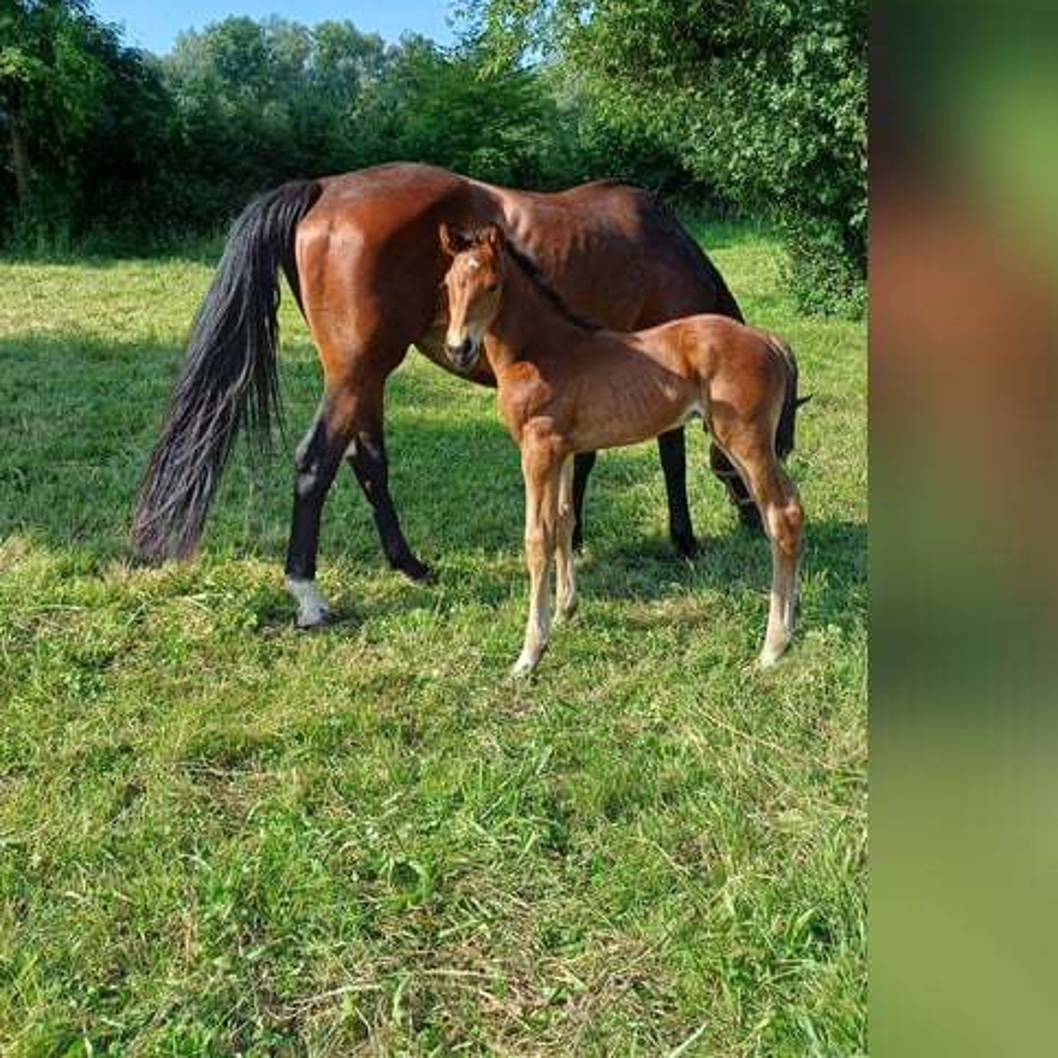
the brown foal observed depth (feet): 10.6
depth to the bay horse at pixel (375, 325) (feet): 12.0
